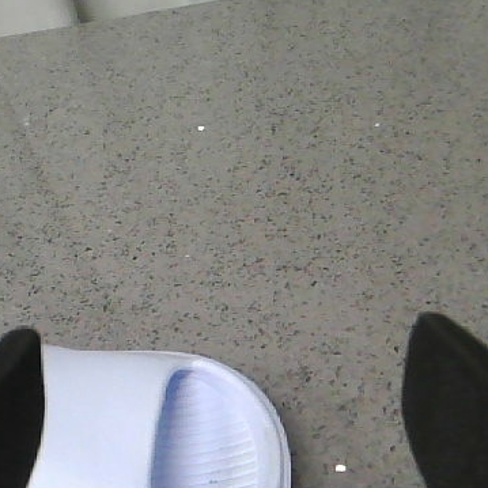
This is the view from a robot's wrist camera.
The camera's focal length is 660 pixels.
In tool coordinates, the vertical delta from the gripper's pointing axis to the slipper at <159, 439> is 4 inches down.
For the fingertips to be even with the slipper at <159, 439>, the arm must advance 4 inches.
Relative to the gripper, the slipper at <159, 439> is on the left.
